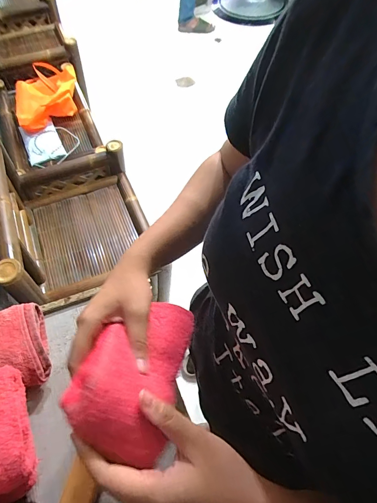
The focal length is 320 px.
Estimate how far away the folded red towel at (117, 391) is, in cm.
27.7
